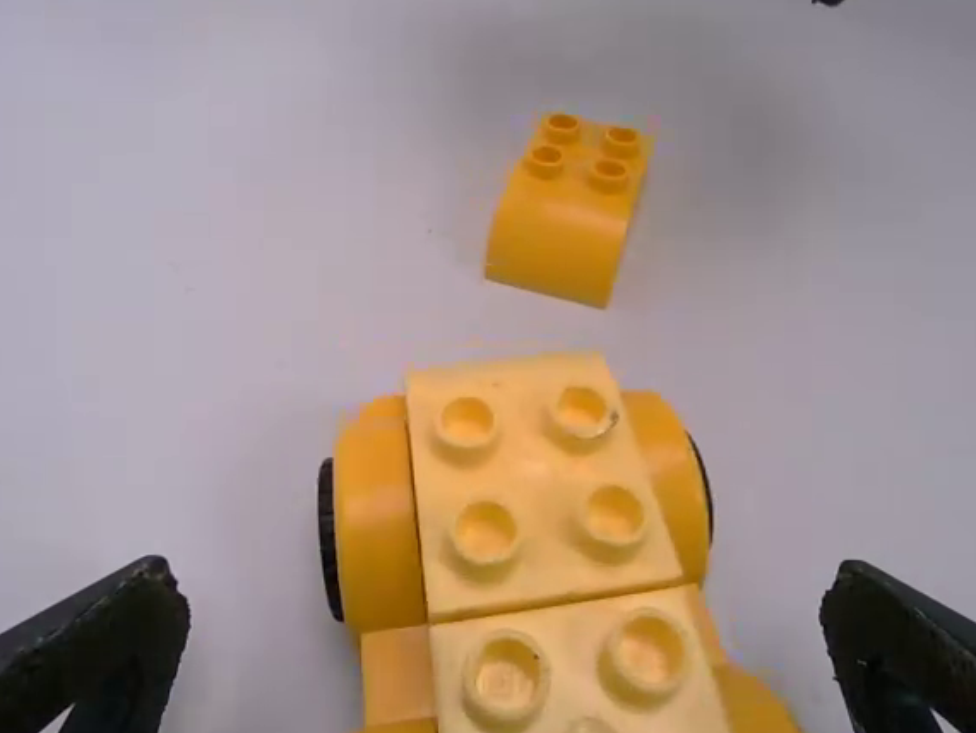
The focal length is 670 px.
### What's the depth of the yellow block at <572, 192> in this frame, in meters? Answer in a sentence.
Seen from the camera, the yellow block at <572, 192> lies at a depth of 0.16m.

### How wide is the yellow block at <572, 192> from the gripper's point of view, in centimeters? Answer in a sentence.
Side to side, the width of the yellow block at <572, 192> is about 3cm.

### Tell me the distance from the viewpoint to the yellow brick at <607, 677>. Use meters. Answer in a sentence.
In camera coordinates, the yellow brick at <607, 677> has a depth of 0.07m.

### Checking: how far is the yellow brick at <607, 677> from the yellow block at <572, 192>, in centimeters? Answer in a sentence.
Taking depth into account, the yellow brick at <607, 677> and the yellow block at <572, 192> are 12cm apart.

